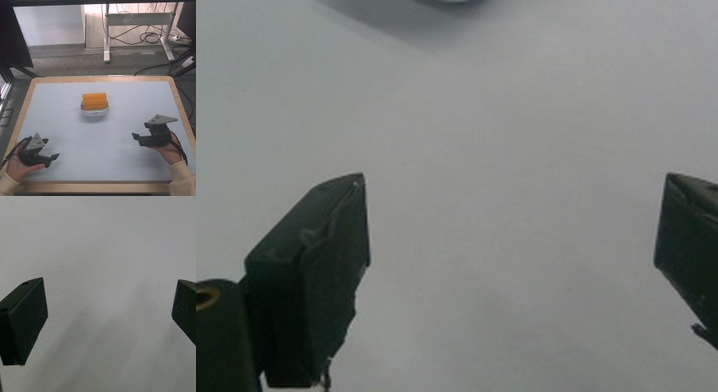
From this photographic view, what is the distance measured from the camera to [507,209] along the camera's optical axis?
0.605 ft

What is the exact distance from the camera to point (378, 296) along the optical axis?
6.71 inches

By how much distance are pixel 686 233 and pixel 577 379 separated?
8.3cm

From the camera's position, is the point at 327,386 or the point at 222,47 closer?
the point at 327,386

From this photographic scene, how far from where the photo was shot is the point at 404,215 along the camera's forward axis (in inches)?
7.38

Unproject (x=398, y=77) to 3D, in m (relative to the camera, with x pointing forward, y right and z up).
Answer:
(0.230, -0.030, 0.062)

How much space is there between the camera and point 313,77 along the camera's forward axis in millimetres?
236

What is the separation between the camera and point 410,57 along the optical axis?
0.778 ft

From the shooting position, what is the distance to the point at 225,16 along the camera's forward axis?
272 mm

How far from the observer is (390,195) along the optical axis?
0.634 ft

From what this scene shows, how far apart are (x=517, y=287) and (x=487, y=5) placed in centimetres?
17.3

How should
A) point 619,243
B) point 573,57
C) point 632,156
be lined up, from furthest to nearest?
1. point 573,57
2. point 632,156
3. point 619,243

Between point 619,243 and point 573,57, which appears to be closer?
point 619,243

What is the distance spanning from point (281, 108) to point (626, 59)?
0.593 ft

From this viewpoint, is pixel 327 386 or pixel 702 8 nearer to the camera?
pixel 327 386

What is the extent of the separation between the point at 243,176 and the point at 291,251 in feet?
0.51

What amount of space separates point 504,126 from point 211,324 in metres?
0.16

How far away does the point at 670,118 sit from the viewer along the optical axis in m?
0.20

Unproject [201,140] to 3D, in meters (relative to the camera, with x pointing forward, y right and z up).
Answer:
(0.221, -0.127, 0.028)

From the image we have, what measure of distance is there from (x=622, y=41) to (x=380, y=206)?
0.16m

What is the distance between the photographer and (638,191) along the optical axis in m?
0.18

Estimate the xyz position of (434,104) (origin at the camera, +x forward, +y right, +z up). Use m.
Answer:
(0.218, -0.011, 0.046)

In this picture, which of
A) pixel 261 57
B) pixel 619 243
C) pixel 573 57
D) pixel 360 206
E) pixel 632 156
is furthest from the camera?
pixel 261 57
